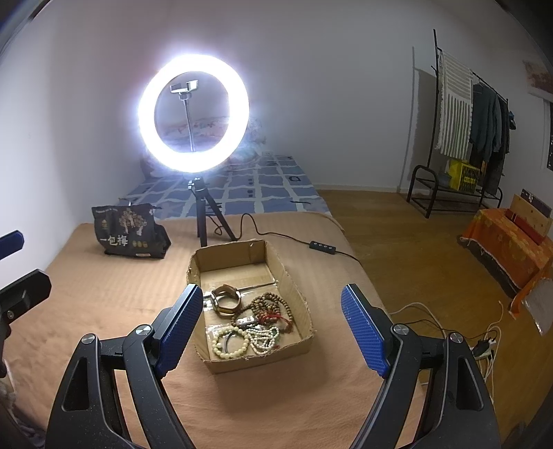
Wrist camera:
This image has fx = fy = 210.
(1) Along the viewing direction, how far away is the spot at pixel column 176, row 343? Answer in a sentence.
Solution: The estimated depth of the spot at pixel column 176, row 343 from the camera is 7.5 cm.
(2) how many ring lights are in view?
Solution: There is one ring light.
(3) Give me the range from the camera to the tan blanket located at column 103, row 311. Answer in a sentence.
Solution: The tan blanket located at column 103, row 311 lies at roughly 32.7 cm from the camera.
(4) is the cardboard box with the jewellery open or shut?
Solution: The cardboard box is open.
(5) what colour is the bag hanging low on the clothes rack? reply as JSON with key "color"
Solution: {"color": "yellow"}
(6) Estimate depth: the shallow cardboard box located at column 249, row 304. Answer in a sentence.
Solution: The range from the camera to the shallow cardboard box located at column 249, row 304 is 37.5 cm.
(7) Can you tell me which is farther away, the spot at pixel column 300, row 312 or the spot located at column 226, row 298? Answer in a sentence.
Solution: Of the spot at pixel column 300, row 312 and the spot located at column 226, row 298, the one sitting further away is the spot located at column 226, row 298.
